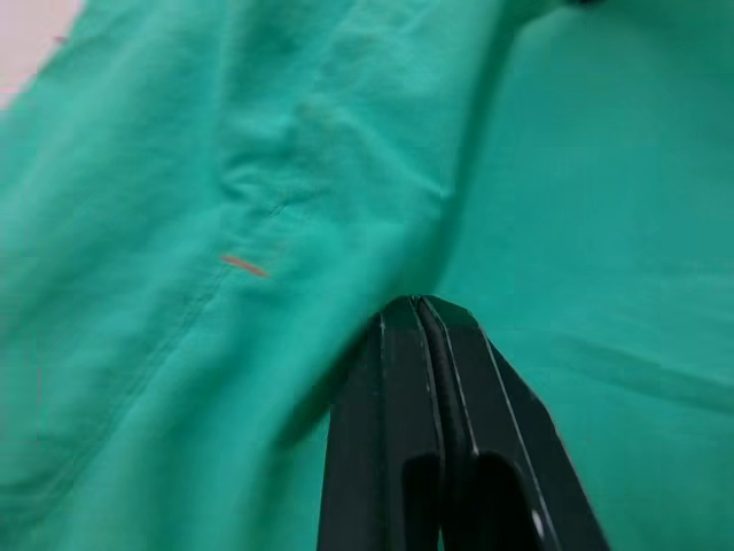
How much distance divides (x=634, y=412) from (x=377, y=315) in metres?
0.05

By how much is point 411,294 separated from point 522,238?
0.099 ft

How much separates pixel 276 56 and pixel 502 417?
3.62 inches

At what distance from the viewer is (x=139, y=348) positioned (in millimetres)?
81

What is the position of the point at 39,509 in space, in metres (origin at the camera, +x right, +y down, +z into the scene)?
(-0.051, 0.037, 0.070)

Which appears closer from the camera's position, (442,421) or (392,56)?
(442,421)

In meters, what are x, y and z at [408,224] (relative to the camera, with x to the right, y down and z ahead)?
(0.009, -0.010, 0.090)

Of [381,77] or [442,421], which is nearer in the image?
[442,421]

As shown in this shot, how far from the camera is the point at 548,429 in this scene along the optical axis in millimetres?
62

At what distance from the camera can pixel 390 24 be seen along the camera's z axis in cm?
10.4

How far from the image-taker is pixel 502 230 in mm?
99

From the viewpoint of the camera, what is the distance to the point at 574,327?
0.289 feet

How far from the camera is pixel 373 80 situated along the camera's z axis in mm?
100

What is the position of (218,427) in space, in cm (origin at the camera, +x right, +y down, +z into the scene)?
(-2.5, 2.6, 7.8)

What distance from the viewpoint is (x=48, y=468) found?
0.07 meters

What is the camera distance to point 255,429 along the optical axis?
7.7 centimetres

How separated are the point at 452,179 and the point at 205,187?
5.3cm

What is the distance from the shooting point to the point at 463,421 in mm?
61

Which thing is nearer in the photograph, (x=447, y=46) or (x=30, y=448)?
(x=30, y=448)

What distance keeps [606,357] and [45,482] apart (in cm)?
9.8
